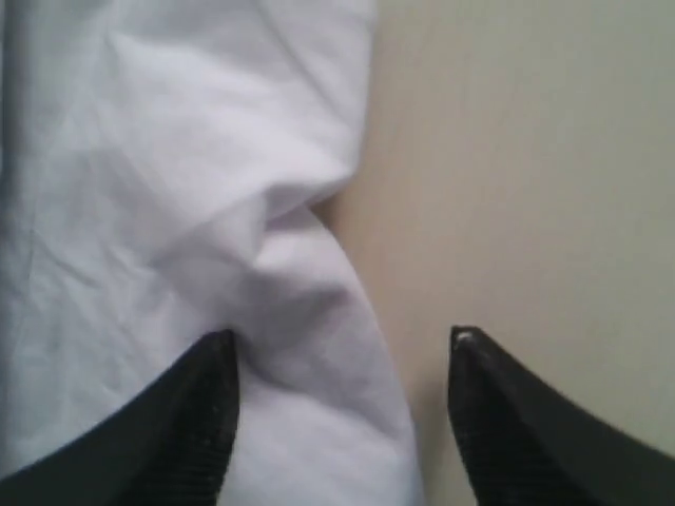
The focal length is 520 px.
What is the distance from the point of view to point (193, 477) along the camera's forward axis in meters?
0.093

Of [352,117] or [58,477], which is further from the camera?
[352,117]

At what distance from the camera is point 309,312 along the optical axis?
12.3cm

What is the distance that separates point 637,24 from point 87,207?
0.430 feet

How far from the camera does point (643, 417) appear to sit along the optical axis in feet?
0.444

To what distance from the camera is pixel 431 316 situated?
5.15 inches

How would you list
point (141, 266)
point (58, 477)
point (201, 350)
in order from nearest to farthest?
point (58, 477) < point (201, 350) < point (141, 266)

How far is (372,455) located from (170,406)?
7.2cm

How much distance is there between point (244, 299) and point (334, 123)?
0.045 metres

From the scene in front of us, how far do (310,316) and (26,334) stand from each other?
0.074 metres

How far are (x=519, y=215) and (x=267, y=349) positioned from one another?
69 millimetres

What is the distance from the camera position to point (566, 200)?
12.3 cm

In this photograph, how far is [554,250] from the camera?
0.413 ft

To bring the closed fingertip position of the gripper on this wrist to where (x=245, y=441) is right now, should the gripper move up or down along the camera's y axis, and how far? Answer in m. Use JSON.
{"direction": "down", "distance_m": 0.023}

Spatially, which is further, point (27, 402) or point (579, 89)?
point (27, 402)

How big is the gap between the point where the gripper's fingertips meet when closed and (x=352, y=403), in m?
0.021

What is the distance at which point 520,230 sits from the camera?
0.411 feet

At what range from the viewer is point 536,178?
0.122 m

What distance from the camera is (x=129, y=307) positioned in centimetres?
12.9

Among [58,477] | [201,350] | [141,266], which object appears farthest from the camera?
[141,266]

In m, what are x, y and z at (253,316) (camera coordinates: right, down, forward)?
(-0.019, 0.021, 0.122)

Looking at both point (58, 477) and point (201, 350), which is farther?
point (201, 350)

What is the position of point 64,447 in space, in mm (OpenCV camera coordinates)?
(-38, 30, 73)

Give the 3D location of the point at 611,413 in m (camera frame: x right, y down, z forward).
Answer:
(0.071, 0.048, 0.136)

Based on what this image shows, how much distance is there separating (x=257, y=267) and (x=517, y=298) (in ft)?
0.212

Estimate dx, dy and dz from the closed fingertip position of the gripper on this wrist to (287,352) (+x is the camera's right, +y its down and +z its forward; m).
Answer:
(-0.014, -0.002, 0.008)

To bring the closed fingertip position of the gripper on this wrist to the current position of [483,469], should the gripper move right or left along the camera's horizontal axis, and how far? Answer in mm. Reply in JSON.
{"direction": "right", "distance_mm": 27}
